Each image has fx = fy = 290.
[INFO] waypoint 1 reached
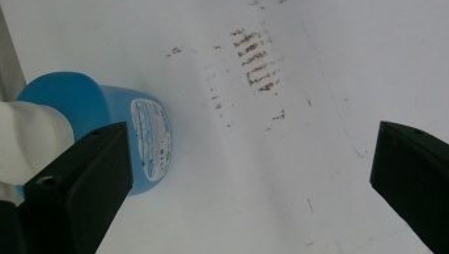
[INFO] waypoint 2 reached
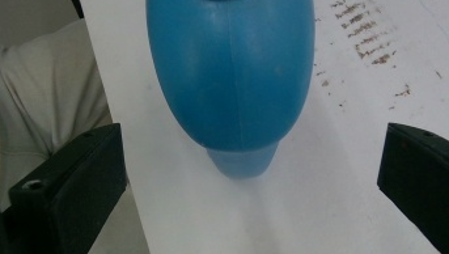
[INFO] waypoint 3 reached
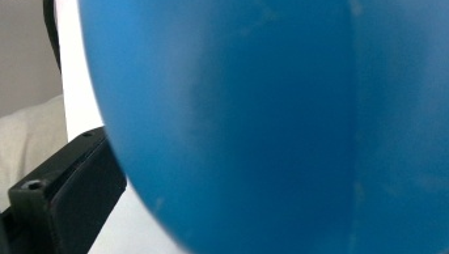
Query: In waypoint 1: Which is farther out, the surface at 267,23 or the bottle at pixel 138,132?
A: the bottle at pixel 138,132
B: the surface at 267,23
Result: B
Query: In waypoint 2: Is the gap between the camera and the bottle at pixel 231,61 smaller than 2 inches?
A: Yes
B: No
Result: B
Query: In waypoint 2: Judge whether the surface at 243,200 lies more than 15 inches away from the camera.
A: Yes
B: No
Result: B
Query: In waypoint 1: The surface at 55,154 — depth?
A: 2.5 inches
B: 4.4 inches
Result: B
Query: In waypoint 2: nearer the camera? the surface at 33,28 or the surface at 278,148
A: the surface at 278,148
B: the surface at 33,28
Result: A
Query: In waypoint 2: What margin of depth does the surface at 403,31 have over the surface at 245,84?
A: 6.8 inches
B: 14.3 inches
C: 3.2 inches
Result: A
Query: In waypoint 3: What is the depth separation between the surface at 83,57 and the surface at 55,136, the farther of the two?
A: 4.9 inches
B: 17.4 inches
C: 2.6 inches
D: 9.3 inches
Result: A
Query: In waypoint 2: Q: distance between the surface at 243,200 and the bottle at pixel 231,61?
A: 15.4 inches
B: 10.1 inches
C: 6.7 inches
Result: C
